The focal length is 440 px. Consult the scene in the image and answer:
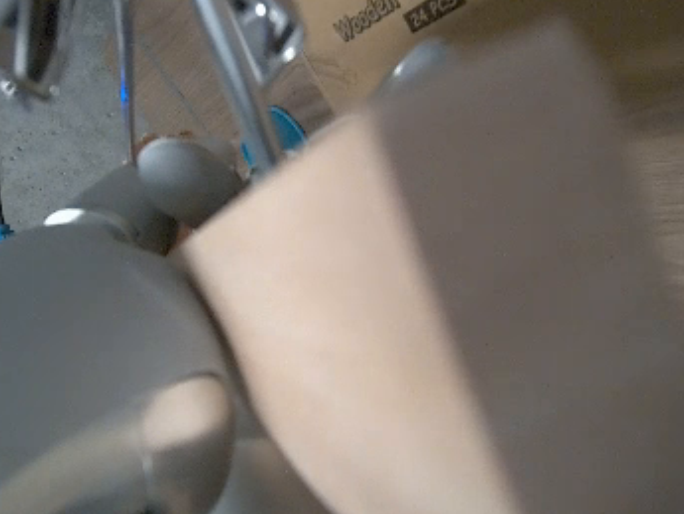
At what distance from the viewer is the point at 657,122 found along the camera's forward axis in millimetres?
240

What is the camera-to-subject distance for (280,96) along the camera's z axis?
0.453 m

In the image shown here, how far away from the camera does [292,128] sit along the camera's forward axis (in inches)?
18.13

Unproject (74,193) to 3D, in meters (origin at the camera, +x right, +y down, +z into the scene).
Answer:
(-0.489, -0.106, 0.749)

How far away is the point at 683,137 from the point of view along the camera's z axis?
0.779 feet

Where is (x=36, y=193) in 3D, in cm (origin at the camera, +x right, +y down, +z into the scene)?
(-53.5, -10.2, 71.1)

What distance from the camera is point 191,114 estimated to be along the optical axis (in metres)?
0.641

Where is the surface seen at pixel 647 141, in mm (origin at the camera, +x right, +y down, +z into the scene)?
(157, -56, 250)

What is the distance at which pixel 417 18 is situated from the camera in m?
0.213

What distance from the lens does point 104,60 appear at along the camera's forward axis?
76.5 cm

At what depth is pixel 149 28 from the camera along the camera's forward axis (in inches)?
21.74

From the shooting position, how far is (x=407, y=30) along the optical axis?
221mm
